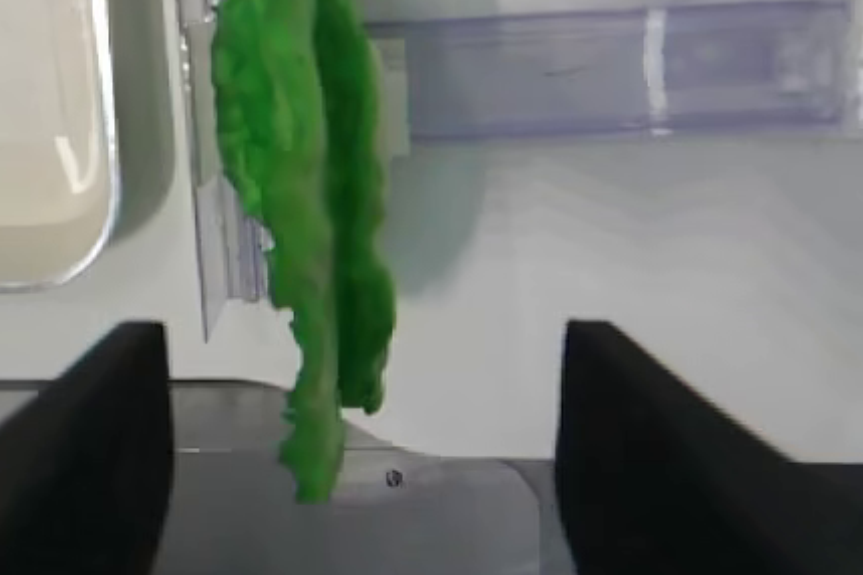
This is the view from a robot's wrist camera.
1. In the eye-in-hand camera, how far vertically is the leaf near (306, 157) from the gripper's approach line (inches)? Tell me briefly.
I'd say 0.8 inches up.
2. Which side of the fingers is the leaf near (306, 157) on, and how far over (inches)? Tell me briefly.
Approximately 0.3 inches to the left.
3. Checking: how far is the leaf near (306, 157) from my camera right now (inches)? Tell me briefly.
Roughly 5.6 inches from the viewpoint.
